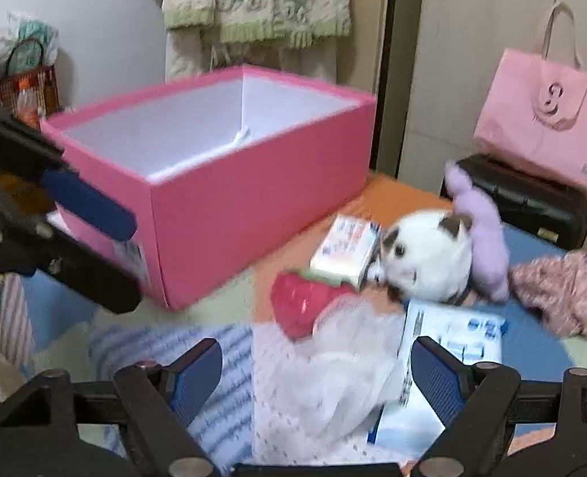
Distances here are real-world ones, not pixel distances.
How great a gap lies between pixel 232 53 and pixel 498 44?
33.18 inches

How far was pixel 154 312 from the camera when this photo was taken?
1.016ft

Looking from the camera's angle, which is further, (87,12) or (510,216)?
(87,12)

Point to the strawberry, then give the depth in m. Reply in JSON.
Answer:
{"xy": [305, 301], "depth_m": 0.279}

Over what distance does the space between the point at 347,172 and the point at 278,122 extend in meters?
0.15

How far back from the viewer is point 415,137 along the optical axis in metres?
1.16

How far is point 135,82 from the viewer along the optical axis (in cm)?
153.2

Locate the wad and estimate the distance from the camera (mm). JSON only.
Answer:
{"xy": [338, 369], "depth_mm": 229}

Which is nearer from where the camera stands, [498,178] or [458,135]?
[498,178]

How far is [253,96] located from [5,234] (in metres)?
0.47

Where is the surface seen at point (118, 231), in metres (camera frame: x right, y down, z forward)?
(-0.097, -0.005, 0.221)

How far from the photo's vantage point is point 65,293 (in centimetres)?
31.8

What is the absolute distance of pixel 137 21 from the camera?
1.41 metres

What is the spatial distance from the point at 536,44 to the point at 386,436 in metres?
1.01

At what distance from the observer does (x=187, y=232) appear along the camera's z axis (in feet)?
0.94

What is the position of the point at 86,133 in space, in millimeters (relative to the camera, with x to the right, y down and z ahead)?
(-213, -109, 391)

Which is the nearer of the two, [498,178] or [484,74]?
[498,178]

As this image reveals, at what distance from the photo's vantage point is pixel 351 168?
445mm

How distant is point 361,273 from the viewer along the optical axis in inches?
12.99
